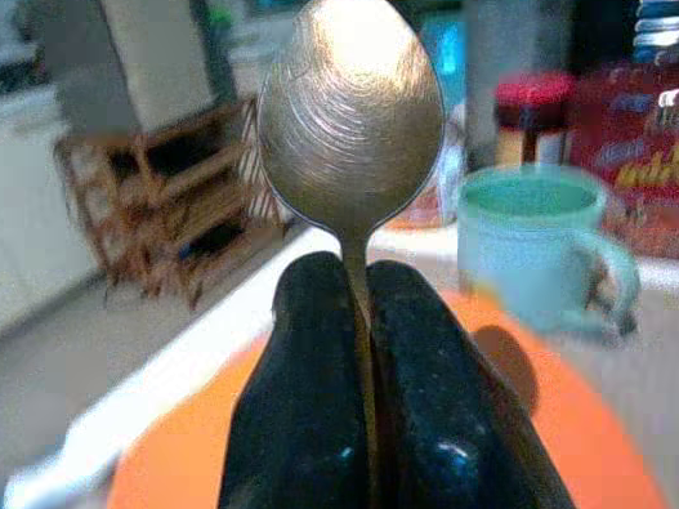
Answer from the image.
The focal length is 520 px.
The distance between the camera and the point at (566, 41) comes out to 42 cm.
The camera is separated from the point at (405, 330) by 7 cm.
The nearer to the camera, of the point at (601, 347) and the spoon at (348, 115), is the spoon at (348, 115).
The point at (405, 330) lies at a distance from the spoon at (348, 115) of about 6 cm.
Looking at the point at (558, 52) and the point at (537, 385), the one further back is the point at (558, 52).
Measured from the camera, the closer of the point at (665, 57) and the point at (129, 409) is the point at (129, 409).
